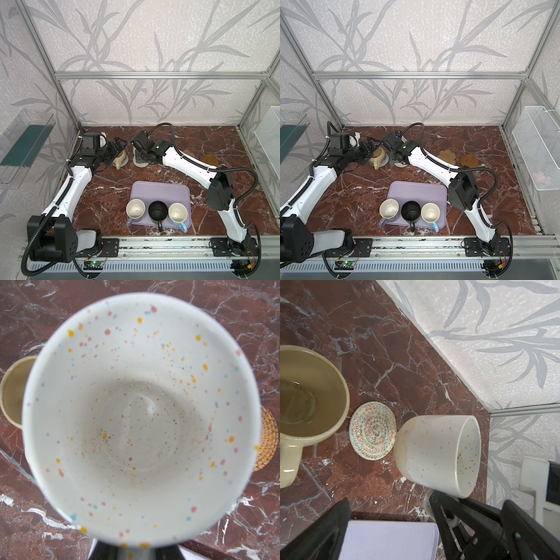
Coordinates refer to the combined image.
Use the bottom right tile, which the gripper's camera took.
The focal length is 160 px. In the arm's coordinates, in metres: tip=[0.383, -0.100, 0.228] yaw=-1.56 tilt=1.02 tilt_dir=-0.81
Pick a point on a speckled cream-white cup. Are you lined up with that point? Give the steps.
Speckled cream-white cup: pixel (438, 454)
Going straight down, the gripper lands at: (309, 472)
Gap right in the picture ≈ 0.061 m
Gap up in the picture ≈ 0.027 m
Picture right, in the arm's axes = (cos(yaw), sin(yaw)) = (cos(-1.56), sin(-1.56)) = (0.011, -1.000)
Picture up, in the arm's axes = (-sin(yaw), cos(yaw)) = (1.000, 0.011)
Move = gap right × picture right + gap up × picture up = 0.061 × (0.011, -1.000) + 0.027 × (1.000, 0.011) = (0.028, -0.061) m
New position = tip + move = (0.383, -0.100) + (0.028, -0.061) = (0.411, -0.161) m
Distance to move = √(0.028² + (-0.061)²) = 0.067 m
Lined up (within 0.02 m)? 0.067 ≥ 0.02, so no
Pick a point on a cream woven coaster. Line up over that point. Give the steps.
Cream woven coaster: pixel (373, 430)
Going straight down, the gripper lands at: (309, 472)
Gap right in the picture ≈ 0.096 m
Gap up in the picture ≈ 0.063 m
Picture right, in the arm's axes = (cos(yaw), sin(yaw)) = (cos(-1.56), sin(-1.56)) = (0.011, -1.000)
Picture up, in the arm's axes = (-sin(yaw), cos(yaw)) = (1.000, 0.011)
Move = gap right × picture right + gap up × picture up = 0.096 × (0.011, -1.000) + 0.063 × (1.000, 0.011) = (0.064, -0.095) m
New position = tip + move = (0.383, -0.100) + (0.064, -0.095) = (0.447, -0.195) m
Distance to move = √(0.064² + (-0.095)²) = 0.115 m
Lined up before moving (within 0.02 m)? 0.115 ≥ 0.02, so no
